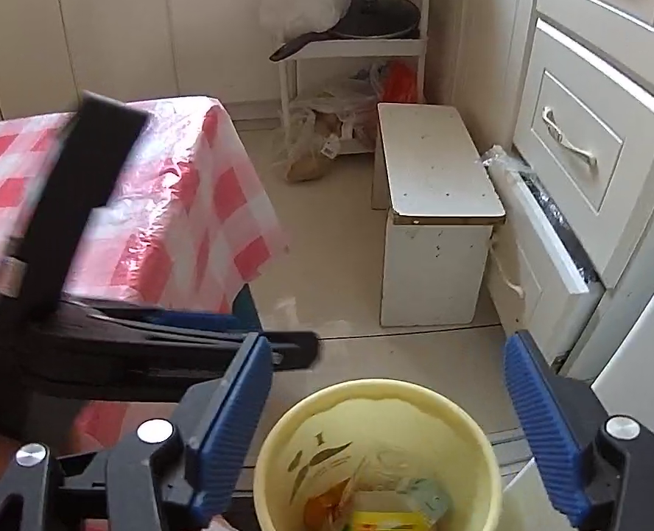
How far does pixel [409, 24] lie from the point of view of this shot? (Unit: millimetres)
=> Estimated at 965 mm.
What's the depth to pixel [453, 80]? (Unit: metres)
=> Around 0.937 m.
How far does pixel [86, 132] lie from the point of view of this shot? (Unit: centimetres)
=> The depth is 12.9 cm.
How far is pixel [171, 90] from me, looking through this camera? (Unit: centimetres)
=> 126.0 cm from the camera.
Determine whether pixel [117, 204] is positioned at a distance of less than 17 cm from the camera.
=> No
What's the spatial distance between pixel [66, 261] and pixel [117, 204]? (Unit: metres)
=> Best guess: 0.274 m.
